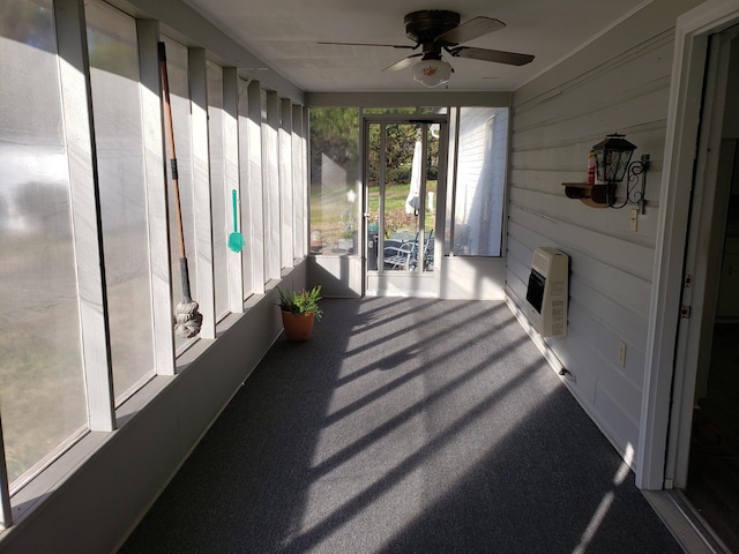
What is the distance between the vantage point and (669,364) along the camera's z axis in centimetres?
272

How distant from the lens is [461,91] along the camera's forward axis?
637 cm

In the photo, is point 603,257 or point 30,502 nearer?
point 30,502

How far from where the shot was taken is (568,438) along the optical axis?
3.39 m

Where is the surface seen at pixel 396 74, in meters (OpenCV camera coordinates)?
(0.25, -1.83, 5.21)

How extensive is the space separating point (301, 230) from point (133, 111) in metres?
4.04

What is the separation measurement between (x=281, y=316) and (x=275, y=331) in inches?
10.1

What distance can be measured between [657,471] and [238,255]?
2.84 meters

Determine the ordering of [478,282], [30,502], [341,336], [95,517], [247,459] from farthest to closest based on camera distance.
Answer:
[478,282]
[341,336]
[247,459]
[95,517]
[30,502]

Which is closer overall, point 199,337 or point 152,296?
point 152,296

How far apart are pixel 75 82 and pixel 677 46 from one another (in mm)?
2523

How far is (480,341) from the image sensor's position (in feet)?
17.2

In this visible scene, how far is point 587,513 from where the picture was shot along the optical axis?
264 cm

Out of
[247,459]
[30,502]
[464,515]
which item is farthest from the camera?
[247,459]

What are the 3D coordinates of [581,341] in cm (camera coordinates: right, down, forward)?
(145, 44, 395)

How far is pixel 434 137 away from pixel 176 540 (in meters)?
5.25

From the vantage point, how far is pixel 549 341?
4.75 metres

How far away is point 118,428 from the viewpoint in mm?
2365

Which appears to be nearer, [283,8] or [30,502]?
[30,502]

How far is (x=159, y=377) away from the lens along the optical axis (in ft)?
9.50

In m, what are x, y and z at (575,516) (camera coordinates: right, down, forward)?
(0.93, 1.09, 2.61)

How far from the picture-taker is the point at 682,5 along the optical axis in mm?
2609

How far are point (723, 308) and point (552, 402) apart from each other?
2907mm
